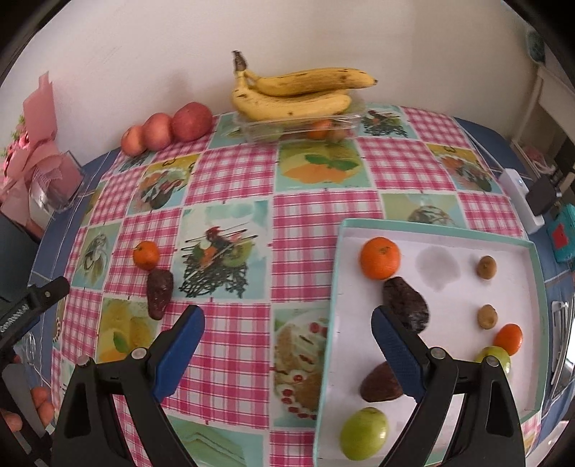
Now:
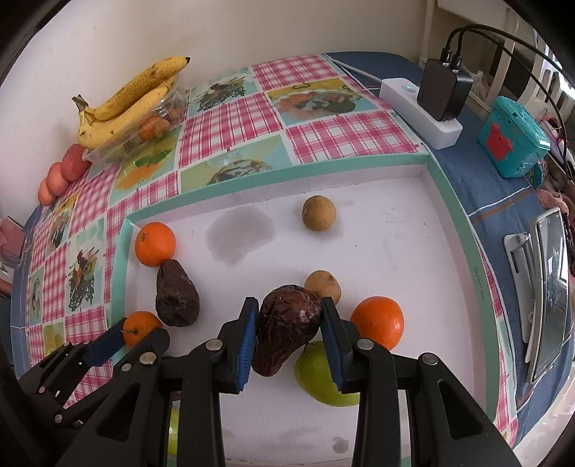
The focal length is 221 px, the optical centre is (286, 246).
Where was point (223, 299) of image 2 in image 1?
[435, 316]
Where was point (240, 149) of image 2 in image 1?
[431, 196]
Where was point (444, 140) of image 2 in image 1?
[533, 229]
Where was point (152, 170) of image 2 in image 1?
[339, 176]
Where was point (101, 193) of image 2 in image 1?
[253, 171]
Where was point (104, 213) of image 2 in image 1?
[266, 196]
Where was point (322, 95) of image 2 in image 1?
[467, 166]
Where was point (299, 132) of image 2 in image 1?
[466, 199]
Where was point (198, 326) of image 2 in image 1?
hidden
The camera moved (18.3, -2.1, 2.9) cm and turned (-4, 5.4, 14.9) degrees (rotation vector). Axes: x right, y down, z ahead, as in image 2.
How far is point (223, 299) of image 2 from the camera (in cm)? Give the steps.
Same point in image 1: (435, 316)
Lens distortion: too large to triangulate
Estimated depth: about 16.0 cm
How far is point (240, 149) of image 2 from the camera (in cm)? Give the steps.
Same point in image 1: (431, 196)
Lens distortion: too large to triangulate
Estimated depth: about 21.0 cm
